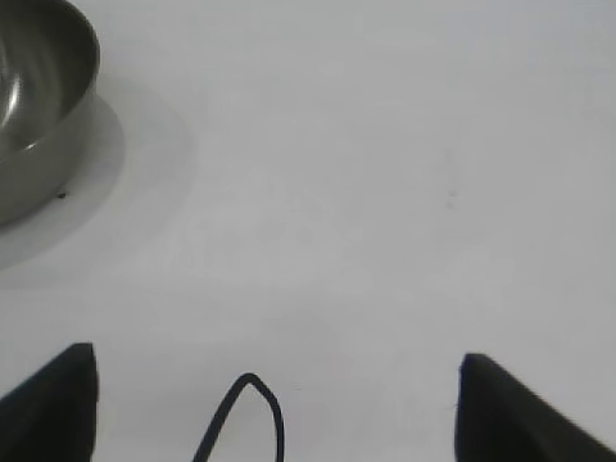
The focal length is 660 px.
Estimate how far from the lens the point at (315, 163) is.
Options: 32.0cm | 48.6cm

48.6cm

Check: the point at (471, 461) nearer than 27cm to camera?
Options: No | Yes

Yes

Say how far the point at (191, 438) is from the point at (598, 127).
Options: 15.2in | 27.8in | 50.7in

15.2in

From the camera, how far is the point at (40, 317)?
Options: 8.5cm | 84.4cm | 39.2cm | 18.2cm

39.2cm

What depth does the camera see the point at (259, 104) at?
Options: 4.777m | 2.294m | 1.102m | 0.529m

0.529m

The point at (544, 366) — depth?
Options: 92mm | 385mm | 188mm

385mm

